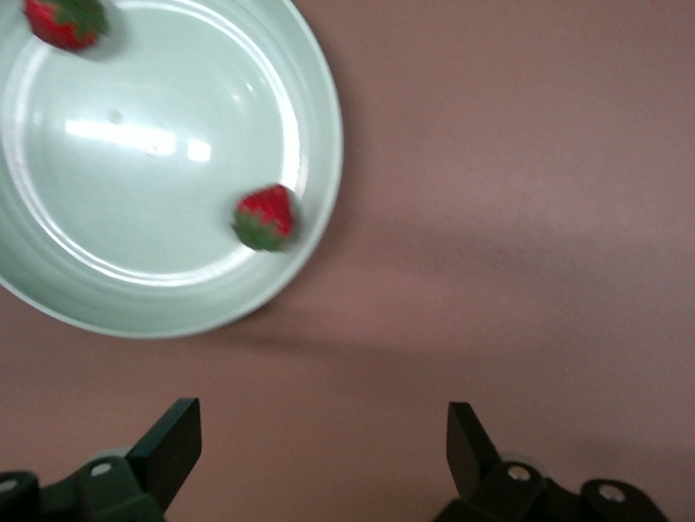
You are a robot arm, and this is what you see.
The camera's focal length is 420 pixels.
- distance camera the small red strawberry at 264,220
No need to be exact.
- about 21 cm
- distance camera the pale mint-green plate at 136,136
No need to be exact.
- about 22 cm
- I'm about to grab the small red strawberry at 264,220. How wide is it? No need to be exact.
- about 3 cm
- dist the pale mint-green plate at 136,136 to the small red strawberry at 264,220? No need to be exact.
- about 9 cm
